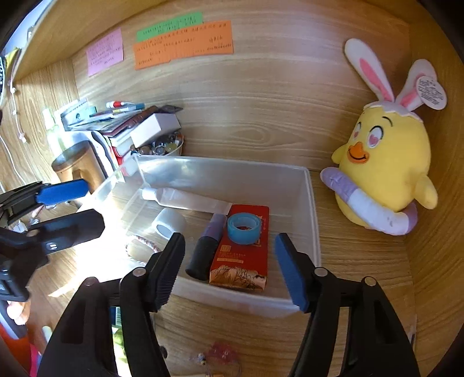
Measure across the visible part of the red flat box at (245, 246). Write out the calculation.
Physical span ~ 5.3 cm
Edge pixels: (218, 245), (267, 248)
Span in the image = sqrt((267 - 218)**2 + (248 - 245)**2) = 49 px
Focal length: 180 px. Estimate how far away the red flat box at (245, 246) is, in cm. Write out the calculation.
Depth = focal length * physical span / span in the image = 180 * 5.3 / 49 = 19.5 cm
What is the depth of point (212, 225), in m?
0.21
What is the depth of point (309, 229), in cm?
14.5
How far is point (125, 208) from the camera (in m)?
0.24
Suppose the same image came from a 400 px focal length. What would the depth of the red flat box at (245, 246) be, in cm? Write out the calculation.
Depth = focal length * physical span / span in the image = 400 * 5.3 / 49 = 43.3 cm
